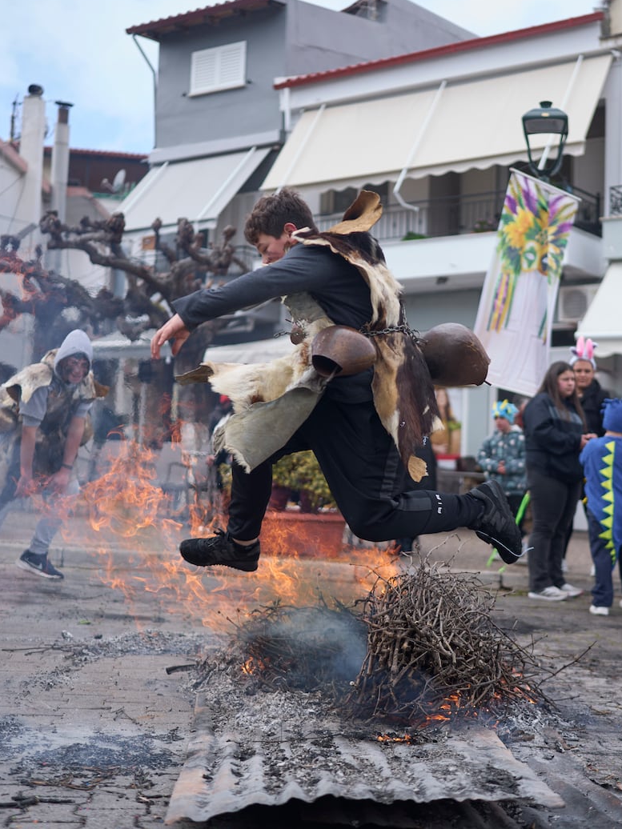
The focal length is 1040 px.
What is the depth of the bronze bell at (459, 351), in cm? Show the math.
Edges: (423, 355), (488, 355)
Physical span ≈ 28.0 cm
Span in pixels = 488 − 423 = 65 px
Depth = focal length × physical span / span in pixels = 1040 × 28.0 / 65 = 448.0 cm
